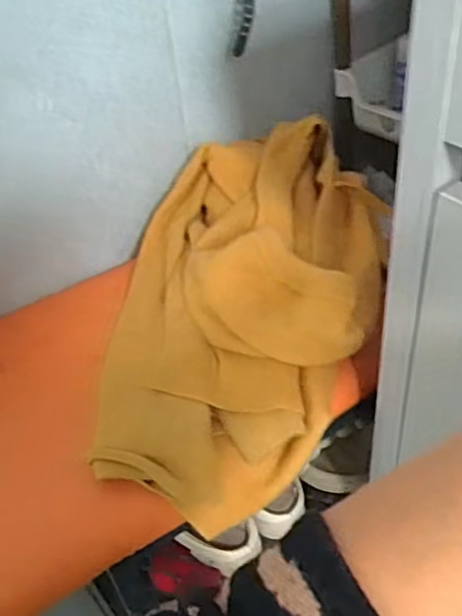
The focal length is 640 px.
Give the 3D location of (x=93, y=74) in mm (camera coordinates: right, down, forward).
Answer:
(-126, -213, 616)

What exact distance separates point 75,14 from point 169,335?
288 millimetres

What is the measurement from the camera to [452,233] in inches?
14.69

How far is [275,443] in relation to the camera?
18.94 inches

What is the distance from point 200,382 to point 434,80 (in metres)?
0.281

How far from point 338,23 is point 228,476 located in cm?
53.0

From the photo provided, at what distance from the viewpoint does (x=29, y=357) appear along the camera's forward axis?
574 millimetres

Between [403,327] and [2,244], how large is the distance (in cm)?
39.6

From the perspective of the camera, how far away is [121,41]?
0.618 meters

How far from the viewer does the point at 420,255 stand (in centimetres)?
40.0

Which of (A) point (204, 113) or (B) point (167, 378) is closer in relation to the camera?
(B) point (167, 378)

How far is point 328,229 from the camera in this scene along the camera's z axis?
59.1 cm

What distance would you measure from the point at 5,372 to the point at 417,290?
1.170ft

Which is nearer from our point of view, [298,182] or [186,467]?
[186,467]

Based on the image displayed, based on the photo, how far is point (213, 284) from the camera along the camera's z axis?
1.685ft

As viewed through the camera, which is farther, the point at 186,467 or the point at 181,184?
the point at 181,184

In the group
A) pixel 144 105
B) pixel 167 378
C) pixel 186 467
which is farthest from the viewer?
pixel 144 105

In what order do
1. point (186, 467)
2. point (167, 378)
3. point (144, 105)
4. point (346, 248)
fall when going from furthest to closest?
point (144, 105)
point (346, 248)
point (167, 378)
point (186, 467)

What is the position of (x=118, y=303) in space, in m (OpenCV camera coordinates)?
(-0.112, -0.003, 0.643)

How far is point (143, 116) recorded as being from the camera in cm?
66.5

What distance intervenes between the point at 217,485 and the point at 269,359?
10.6 centimetres

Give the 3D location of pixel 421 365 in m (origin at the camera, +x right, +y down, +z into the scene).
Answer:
(0.136, 0.042, 0.448)

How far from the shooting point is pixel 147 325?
575mm
